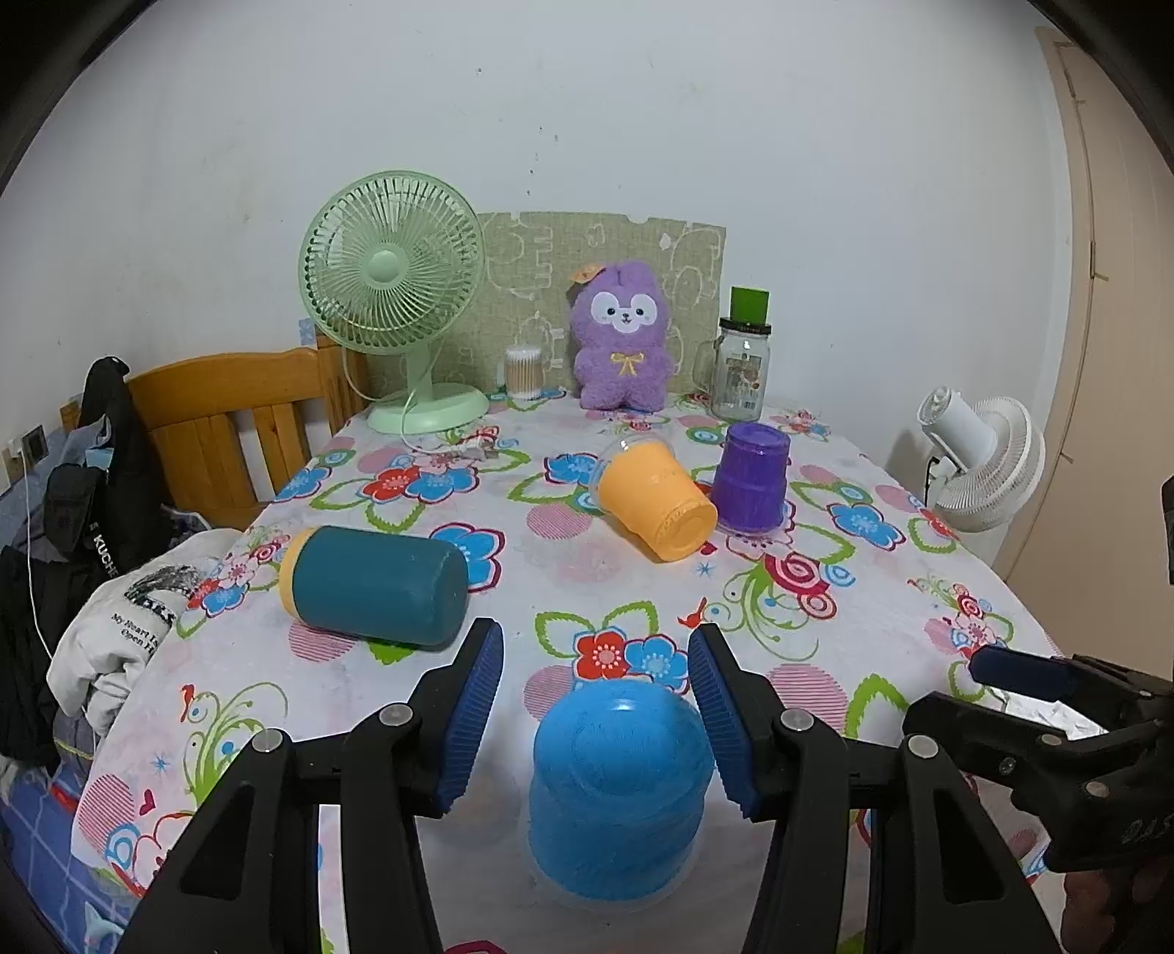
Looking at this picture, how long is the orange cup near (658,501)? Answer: 0.095 m
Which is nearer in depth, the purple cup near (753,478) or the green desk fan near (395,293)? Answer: the purple cup
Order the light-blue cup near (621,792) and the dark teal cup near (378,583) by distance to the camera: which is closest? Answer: the light-blue cup
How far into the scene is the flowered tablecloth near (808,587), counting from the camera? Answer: 0.299 m
